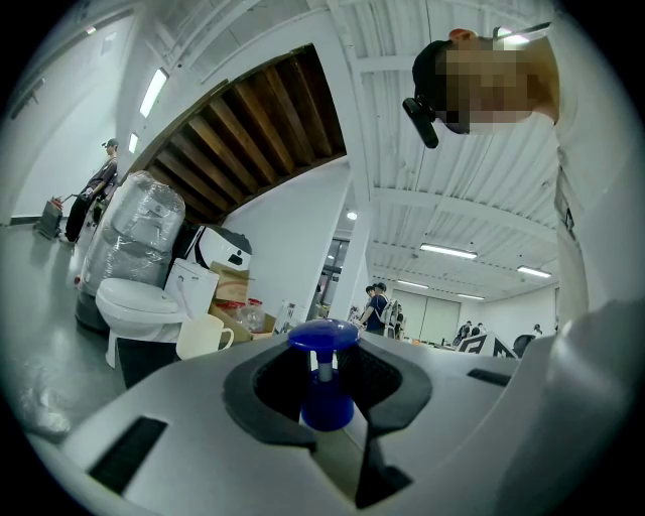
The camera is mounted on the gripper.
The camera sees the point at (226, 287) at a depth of 100.3 cm.
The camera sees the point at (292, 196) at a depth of 180.1 cm.
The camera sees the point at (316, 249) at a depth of 144.2 cm.
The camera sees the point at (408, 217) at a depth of 253.5 cm.
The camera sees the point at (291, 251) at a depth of 150.3 cm.
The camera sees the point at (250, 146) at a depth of 133.1 cm.
